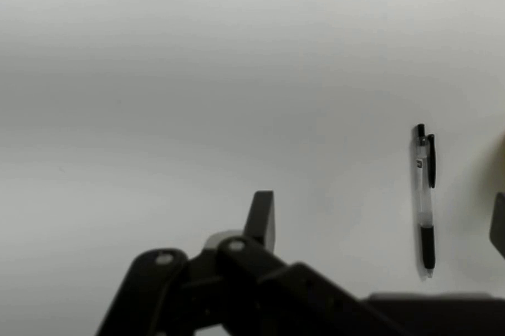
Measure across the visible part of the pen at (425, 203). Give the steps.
Actual size ≈ 12.6 cm
Endpoints: (425, 131), (425, 268)
Apparent size = 268 − 131 = 137 px
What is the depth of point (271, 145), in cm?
34.3
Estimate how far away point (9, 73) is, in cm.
32.4
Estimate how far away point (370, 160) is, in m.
0.348
